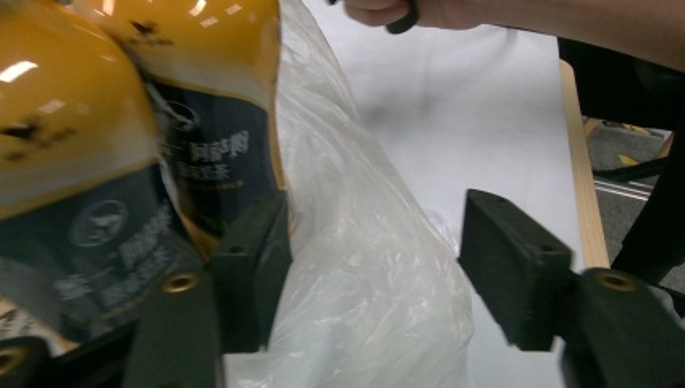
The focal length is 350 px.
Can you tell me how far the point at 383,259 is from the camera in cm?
19.9

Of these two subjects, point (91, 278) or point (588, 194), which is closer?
point (91, 278)

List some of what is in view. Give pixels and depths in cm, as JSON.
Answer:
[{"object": "bottle", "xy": [218, 122], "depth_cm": 11.8}]

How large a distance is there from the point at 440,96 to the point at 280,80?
14.5cm

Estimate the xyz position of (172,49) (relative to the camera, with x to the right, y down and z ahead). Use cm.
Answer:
(-4.6, -3.9, 9.5)

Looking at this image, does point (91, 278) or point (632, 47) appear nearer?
point (91, 278)

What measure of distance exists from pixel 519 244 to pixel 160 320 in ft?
0.23

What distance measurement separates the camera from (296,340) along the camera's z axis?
0.17 metres

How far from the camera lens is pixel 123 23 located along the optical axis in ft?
0.29

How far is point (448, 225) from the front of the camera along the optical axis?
220 mm

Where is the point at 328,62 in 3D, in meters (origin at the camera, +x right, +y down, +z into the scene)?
(-0.014, -0.128, 0.338)

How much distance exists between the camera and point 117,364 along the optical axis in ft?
0.21

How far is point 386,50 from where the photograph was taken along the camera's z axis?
0.36 m

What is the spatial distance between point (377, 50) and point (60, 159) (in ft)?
1.11

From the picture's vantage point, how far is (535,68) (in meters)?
0.36

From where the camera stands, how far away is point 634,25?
0.745ft

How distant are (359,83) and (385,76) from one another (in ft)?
0.09

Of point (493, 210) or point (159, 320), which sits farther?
point (493, 210)
